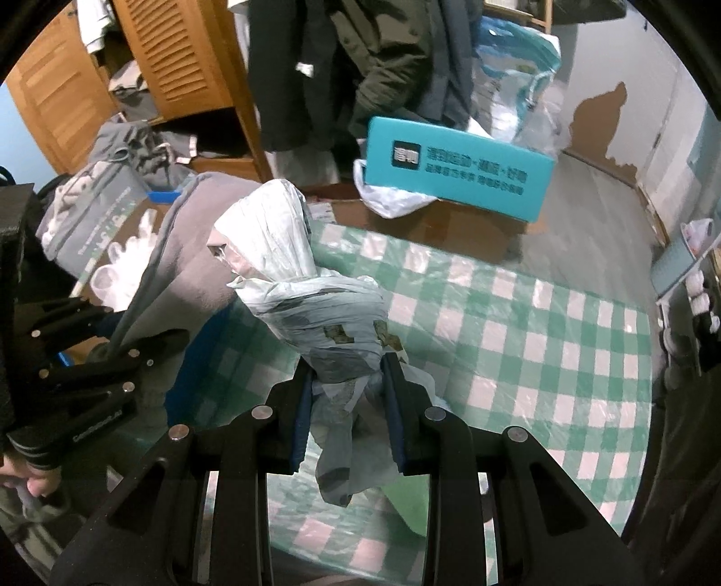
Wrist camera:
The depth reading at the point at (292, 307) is ninety-seven millimetres.
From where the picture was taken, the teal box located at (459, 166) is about four hundred twenty-five millimetres away.
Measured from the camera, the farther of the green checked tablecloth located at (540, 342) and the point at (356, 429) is the green checked tablecloth located at (540, 342).
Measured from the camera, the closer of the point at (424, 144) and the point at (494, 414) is the point at (494, 414).
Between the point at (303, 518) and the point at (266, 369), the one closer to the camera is the point at (303, 518).
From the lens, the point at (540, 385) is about two hundred sixty-three millimetres away.
